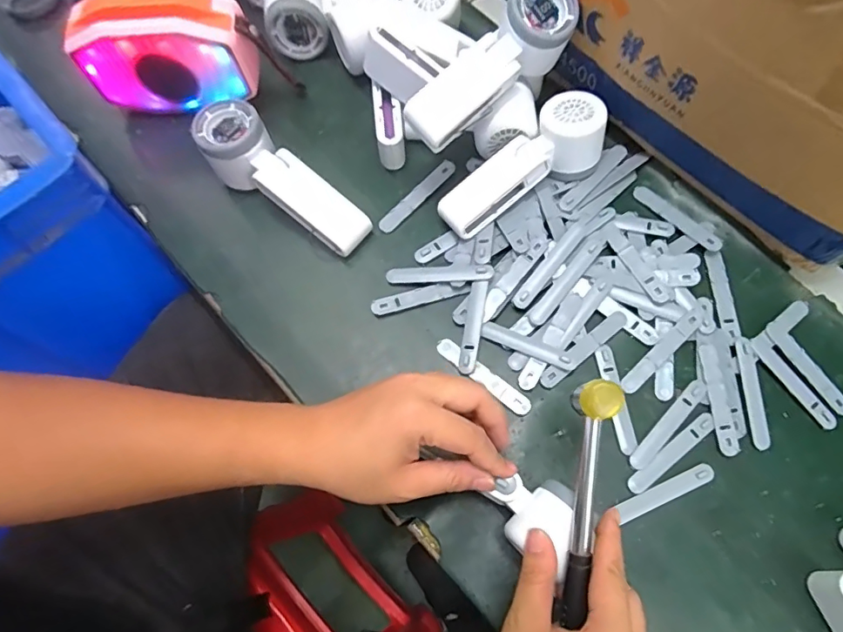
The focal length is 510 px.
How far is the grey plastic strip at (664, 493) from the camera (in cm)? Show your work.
Endpoints: (619, 515), (713, 469)
Real size ≈ 8.4 cm
Size in pixels = √((713 − 619)² + (515 − 469)²) = 105 px
Depth = focal length × real size ÷ size in pixels = 510 × 8.4 ÷ 105 = 40.8 cm
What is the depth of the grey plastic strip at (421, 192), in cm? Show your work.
Endpoints: (381, 231), (453, 162)
Real size ≈ 9.4 cm
Size in pixels = √((453 − 381)² + (231 − 162)²) = 100 px
Depth = focal length × real size ÷ size in pixels = 510 × 9.4 ÷ 100 = 47.9 cm
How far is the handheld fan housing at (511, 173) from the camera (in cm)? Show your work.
Endpoints: (458, 236), (603, 103)
Real size ≈ 18.1 cm
Size in pixels = √((603 − 458)² + (236 − 103)²) = 197 px
Depth = focal length × real size ÷ size in pixels = 510 × 18.1 ÷ 197 = 46.9 cm
